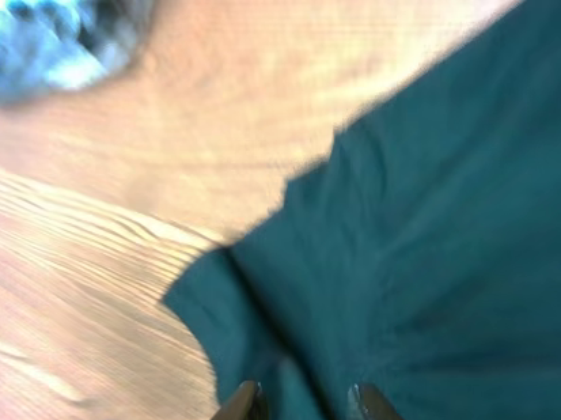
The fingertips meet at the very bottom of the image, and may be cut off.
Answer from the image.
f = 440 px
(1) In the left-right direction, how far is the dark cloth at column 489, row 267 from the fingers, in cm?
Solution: Right 8.7 cm.
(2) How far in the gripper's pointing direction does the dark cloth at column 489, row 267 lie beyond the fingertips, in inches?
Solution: Approximately 4.6 in.
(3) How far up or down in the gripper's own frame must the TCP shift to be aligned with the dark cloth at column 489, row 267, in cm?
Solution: Down 2.7 cm.
